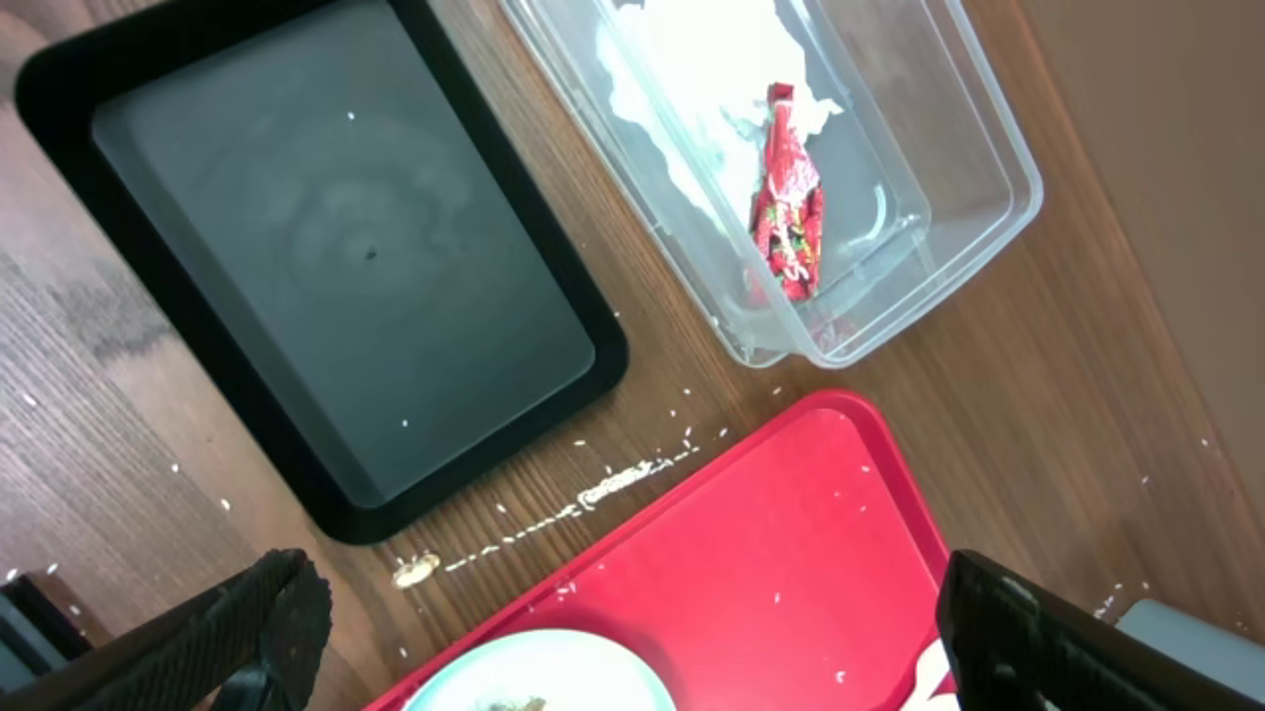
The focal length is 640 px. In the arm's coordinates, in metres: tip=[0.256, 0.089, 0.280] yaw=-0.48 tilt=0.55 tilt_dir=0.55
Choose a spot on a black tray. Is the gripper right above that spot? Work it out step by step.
Black tray: at (331, 228)
Going straight down, the gripper lands at: (480, 415)
Offset right in the image ≈ -0.082 m
Offset up in the image ≈ 0.105 m
Image right, in the arm's axes = (cos(yaw), sin(yaw)) = (cos(-0.48), sin(-0.48)) = (0.887, -0.462)
Image up, in the arm's axes = (-sin(yaw), cos(yaw)) = (0.462, 0.887)
Move = offset right * image right + offset up * image up = -0.082 * (0.887, -0.462) + 0.105 * (0.462, 0.887) = (-0.024, 0.131) m
Target = tip + move = (0.256, 0.089) + (-0.024, 0.131) = (0.232, 0.220) m
Length of the move = sqrt((-0.024)^2 + 0.131^2) = 0.133 m
Lined up (within 0.02 m)? 0.133 >= 0.02, so no
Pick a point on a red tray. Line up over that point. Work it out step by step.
Red tray: at (761, 583)
Going straight down, the gripper lands at: (480, 415)
Offset right in the image ≈ 0.185 m
Offset up in the image ≈ -0.117 m
Image right, in the arm's axes = (cos(yaw), sin(yaw)) = (cos(-0.48), sin(-0.48)) = (0.887, -0.462)
Image up, in the arm's axes = (-sin(yaw), cos(yaw)) = (0.462, 0.887)
Move = offset right * image right + offset up * image up = 0.185 * (0.887, -0.462) + (-0.117) * (0.462, 0.887) = (0.110, -0.189) m
Target = tip + move = (0.256, 0.089) + (0.110, -0.189) = (0.366, -0.100) m
Length of the move = sqrt(0.110^2 + (-0.189)^2) = 0.219 m
Already lined up (within 0.02 m)? 0.219 >= 0.02, so no
